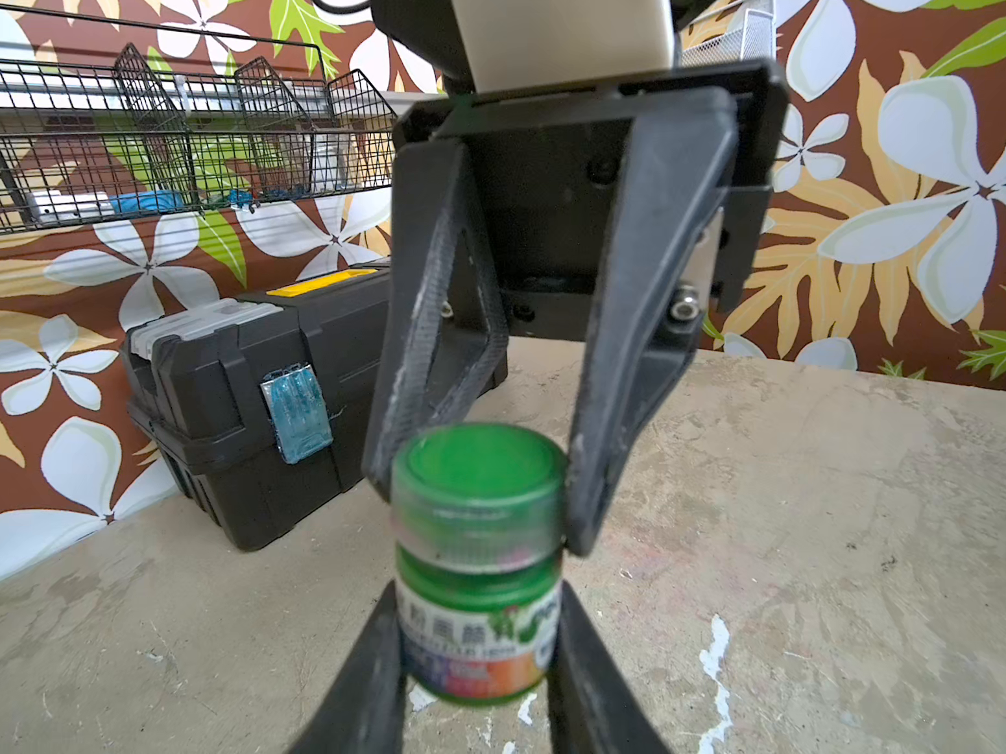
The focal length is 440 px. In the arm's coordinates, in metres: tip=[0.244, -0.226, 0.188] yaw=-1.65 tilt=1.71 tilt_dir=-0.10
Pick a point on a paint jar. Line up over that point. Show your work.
Paint jar: pixel (474, 642)
Spot straight below the gripper: (483, 605)
Offset right in the image: about 0.001 m
Offset up in the image: about -0.022 m
Image right, in the arm's axes = (cos(yaw), sin(yaw)) = (cos(-1.65), sin(-1.65)) = (-0.079, -0.997)
Image up, in the arm's axes = (-sin(yaw), cos(yaw)) = (0.997, -0.079)
Move = offset right * image right + offset up * image up = 0.001 * (-0.079, -0.997) + (-0.022) * (0.997, -0.079) = (-0.022, 0.001) m
New position = tip + move = (0.244, -0.226) + (-0.022, 0.001) = (0.222, -0.225) m
Length of the move = sqrt((-0.022)^2 + 0.001^2) = 0.022 m
Lined up before moving (within 0.02 m)? 0.022 >= 0.02, so no
